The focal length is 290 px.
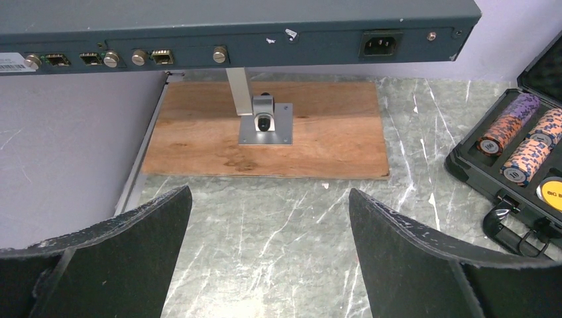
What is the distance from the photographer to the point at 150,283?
0.341ft

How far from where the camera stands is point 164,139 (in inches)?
21.46

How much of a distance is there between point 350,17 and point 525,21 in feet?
1.61

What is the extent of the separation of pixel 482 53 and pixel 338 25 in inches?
19.67

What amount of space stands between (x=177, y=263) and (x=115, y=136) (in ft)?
0.85

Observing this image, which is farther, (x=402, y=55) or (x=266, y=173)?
(x=266, y=173)

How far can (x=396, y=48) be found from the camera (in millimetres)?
234

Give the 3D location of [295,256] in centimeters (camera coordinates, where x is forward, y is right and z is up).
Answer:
(43.9, 2.4, -14.7)

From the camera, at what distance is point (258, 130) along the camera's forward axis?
1.704 feet

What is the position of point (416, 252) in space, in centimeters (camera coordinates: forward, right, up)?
(7.5, 3.6, -2.4)

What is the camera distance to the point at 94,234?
0.09m

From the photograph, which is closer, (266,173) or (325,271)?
(325,271)

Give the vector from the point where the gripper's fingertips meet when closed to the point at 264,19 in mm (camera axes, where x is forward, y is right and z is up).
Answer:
(67, -6, 125)

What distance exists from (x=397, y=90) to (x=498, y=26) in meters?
0.19

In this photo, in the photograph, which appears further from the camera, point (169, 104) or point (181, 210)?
point (169, 104)

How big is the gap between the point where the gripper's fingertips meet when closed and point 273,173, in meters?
0.35

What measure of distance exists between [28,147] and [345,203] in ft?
1.49

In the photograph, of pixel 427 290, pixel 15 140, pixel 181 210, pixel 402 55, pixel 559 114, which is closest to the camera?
pixel 427 290

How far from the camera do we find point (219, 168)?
0.51 m

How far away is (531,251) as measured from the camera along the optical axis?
40.8 centimetres

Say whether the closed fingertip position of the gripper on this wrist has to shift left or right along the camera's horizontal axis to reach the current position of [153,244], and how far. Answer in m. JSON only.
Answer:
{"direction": "left", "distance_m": 0.041}

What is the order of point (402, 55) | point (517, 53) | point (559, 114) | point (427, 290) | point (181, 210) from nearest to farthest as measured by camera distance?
point (427, 290)
point (181, 210)
point (402, 55)
point (559, 114)
point (517, 53)

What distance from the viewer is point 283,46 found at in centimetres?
23.2

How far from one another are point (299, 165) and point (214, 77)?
30.0 centimetres

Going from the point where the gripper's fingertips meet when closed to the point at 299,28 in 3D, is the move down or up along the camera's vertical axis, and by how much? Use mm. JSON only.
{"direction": "up", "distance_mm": 119}

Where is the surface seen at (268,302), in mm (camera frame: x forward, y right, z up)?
(409, -16, -203)

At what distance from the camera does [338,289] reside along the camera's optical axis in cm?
41.3
